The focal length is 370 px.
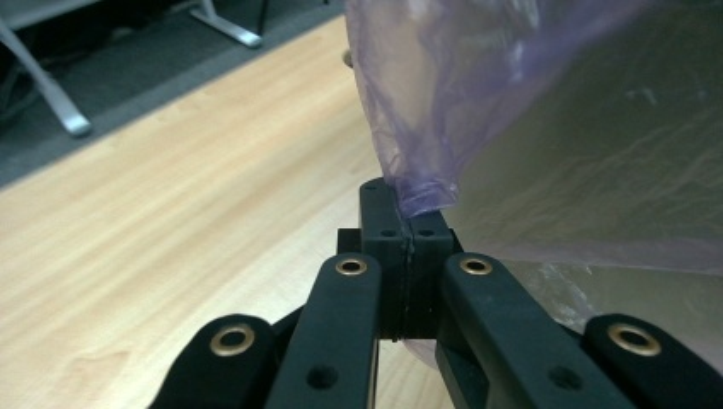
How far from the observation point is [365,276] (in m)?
0.072

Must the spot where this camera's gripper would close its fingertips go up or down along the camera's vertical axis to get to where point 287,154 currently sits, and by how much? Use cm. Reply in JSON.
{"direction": "up", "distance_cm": 4.5}

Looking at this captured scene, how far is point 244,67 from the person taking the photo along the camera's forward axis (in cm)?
36.2

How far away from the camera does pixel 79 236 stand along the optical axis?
0.788 feet

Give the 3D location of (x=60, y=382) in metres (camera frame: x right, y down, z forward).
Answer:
(-0.150, 0.090, 0.184)

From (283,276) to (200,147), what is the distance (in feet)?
0.458

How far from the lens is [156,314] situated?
205mm

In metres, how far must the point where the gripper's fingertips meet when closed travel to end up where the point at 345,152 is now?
0.176

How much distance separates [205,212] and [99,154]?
0.386 feet

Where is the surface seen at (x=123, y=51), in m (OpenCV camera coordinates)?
(-1.053, -0.678, 1.632)

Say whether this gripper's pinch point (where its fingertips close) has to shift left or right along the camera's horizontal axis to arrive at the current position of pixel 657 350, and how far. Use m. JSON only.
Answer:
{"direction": "right", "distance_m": 0.033}

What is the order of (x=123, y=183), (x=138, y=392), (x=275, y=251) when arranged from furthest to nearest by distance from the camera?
1. (x=123, y=183)
2. (x=275, y=251)
3. (x=138, y=392)

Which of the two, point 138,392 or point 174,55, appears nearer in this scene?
point 138,392

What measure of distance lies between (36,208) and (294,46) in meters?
0.262

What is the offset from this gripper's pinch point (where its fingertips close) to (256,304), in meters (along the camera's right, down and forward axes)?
(-0.068, 0.050, 0.094)

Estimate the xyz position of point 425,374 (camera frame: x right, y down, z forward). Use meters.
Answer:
(0.032, 0.084, 0.181)

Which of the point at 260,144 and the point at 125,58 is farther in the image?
the point at 125,58

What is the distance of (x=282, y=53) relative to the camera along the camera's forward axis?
37.5 cm

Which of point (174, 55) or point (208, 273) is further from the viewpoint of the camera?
point (174, 55)

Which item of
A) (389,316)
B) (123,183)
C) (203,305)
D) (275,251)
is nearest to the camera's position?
(389,316)

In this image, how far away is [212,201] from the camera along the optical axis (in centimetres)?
25.4

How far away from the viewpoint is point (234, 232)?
0.237m

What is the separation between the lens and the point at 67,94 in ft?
4.718

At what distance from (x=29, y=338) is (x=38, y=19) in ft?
5.409

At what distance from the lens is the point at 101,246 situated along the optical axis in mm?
234

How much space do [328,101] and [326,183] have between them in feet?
0.316
